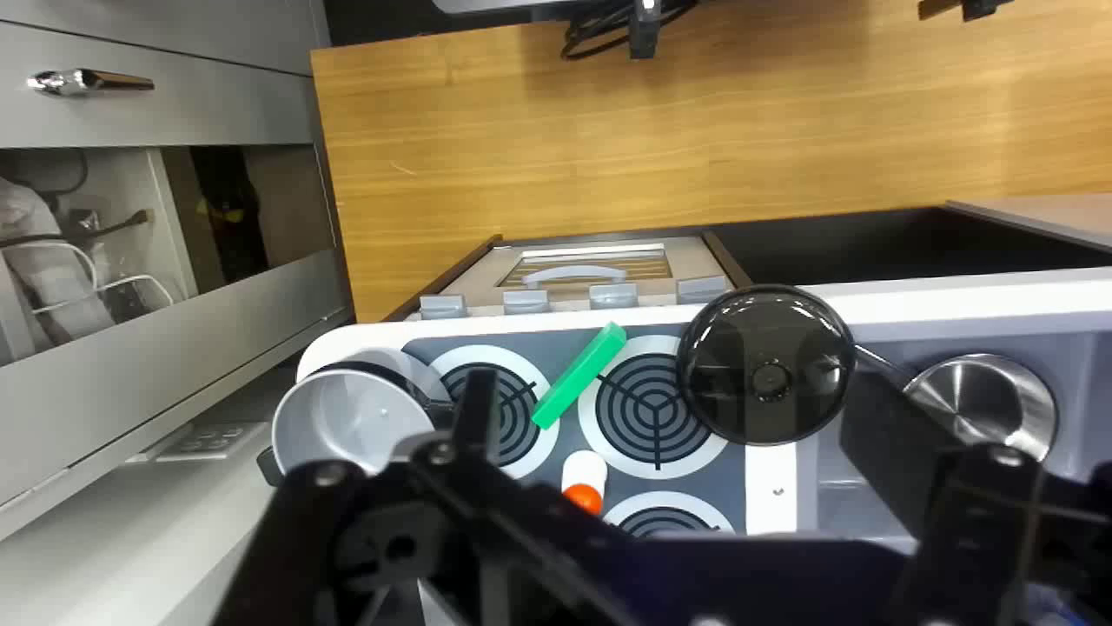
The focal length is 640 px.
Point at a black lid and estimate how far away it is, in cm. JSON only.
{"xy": [766, 357], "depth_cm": 44.4}
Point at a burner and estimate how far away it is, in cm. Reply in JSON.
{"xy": [643, 429], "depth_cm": 48.9}
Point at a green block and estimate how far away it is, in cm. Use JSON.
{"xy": [608, 342], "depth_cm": 44.4}
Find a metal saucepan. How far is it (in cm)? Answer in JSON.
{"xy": [982, 394], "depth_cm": 51.3}
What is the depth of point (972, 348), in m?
0.497
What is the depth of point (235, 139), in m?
0.953
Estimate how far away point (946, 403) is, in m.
0.519
